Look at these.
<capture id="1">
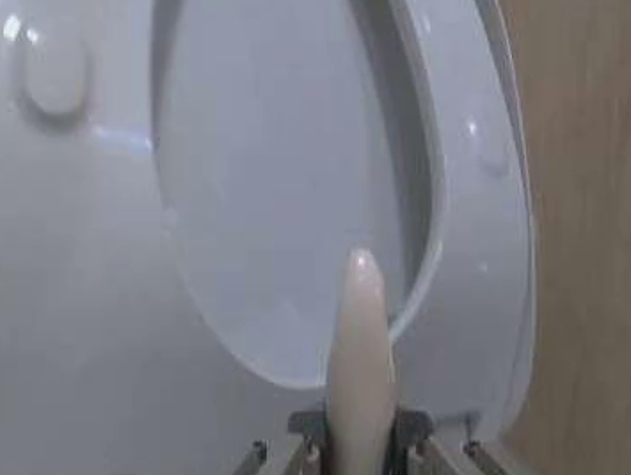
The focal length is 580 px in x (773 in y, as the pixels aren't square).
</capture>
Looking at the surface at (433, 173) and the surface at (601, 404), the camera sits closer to the surface at (433, 173).
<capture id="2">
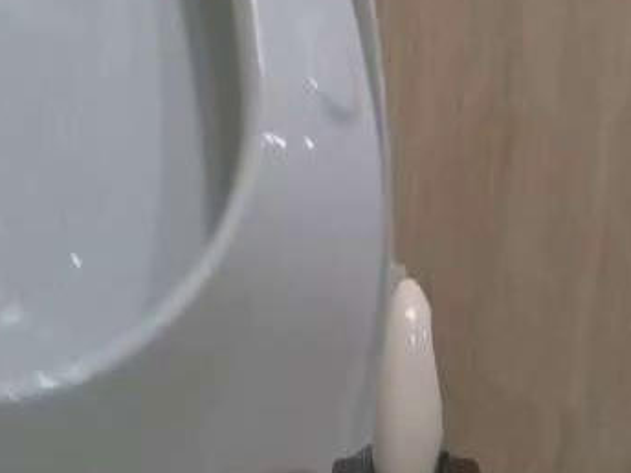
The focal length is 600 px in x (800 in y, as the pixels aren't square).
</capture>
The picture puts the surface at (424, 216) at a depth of 76.7 cm.
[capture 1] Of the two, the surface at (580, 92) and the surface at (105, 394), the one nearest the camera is the surface at (105, 394).
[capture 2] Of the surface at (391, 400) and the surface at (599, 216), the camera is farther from the surface at (599, 216).
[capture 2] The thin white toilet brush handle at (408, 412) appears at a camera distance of 16.5 cm.
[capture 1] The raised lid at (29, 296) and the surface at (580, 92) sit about 70.0 cm from each other.
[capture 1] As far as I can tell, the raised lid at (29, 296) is 25.9 cm from the camera.
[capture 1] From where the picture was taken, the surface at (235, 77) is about 41.8 cm away.
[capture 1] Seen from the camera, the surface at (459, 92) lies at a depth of 43.3 cm.
